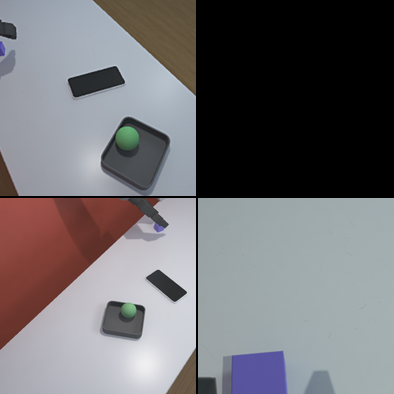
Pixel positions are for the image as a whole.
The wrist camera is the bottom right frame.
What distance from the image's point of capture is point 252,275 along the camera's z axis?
0.725 ft

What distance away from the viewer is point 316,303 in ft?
0.683

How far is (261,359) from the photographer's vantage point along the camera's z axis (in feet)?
0.513

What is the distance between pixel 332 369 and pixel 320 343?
0.021 metres

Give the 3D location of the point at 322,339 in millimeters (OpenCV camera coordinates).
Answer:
(20, 33, 194)

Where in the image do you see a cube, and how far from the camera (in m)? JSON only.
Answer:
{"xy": [259, 373], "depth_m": 0.152}

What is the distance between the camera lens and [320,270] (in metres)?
0.223

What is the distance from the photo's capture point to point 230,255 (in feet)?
0.757

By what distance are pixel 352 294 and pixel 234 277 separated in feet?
0.326

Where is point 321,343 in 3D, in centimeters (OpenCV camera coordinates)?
(1.9, 3.5, 19.3)

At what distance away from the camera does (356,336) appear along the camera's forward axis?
196 mm

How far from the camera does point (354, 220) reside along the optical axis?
0.248 meters

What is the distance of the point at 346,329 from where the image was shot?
0.198m

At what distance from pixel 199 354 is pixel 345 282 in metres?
0.128

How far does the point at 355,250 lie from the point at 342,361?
10.1 centimetres
